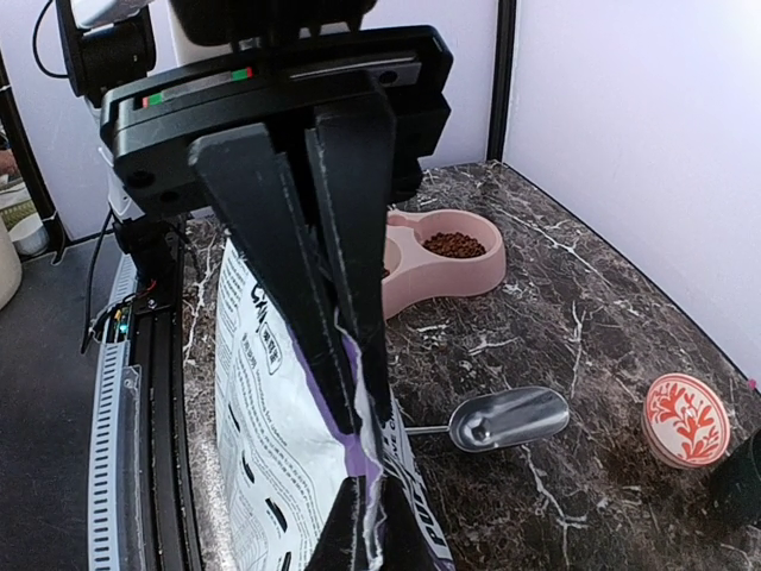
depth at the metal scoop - 14.1 inches
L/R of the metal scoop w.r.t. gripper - Right
